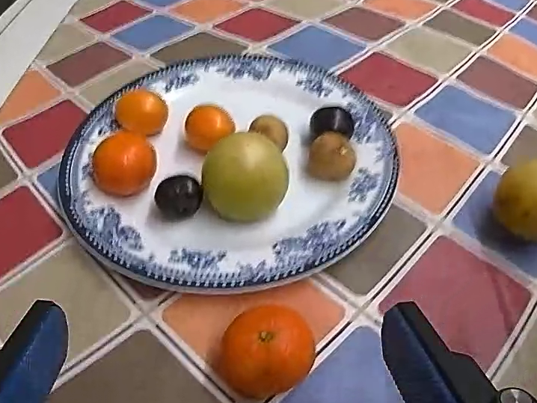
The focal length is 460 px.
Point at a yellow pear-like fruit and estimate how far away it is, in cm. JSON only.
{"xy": [531, 198], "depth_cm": 21.0}
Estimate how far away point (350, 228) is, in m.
0.240
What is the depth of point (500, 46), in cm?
39.3
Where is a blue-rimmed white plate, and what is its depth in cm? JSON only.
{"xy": [230, 260], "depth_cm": 23.5}
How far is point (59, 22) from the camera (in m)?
0.507
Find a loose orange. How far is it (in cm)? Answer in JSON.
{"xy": [268, 350], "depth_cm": 17.7}
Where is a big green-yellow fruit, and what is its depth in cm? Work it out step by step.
Location: (245, 176)
Edge pixels: (245, 131), (245, 223)
Apparent span = 223 − 131 = 92 px
True span ≈ 5.0 cm
Distance = focal length × true span / apparent span = 460 × 5.0 / 92 = 25.0 cm
